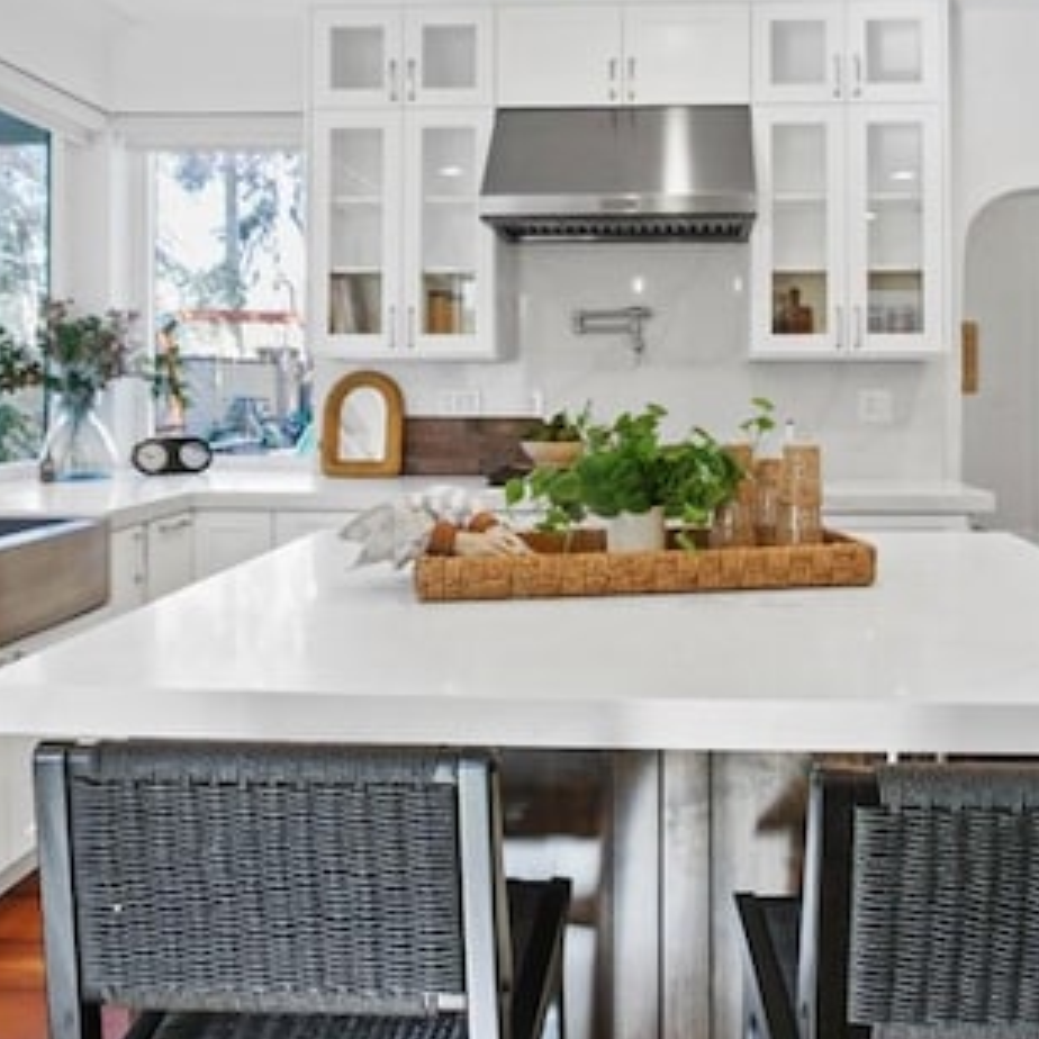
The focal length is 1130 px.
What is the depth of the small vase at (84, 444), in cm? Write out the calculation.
Edge pixels: (67, 397), (67, 481)
Actual span ≈ 29.6 cm
Span in the image = 481 − 397 = 84 px
Distance from the camera = focal length × actual span ÷ span in the image = 1130 × 29.6 ÷ 84 = 398.2 cm
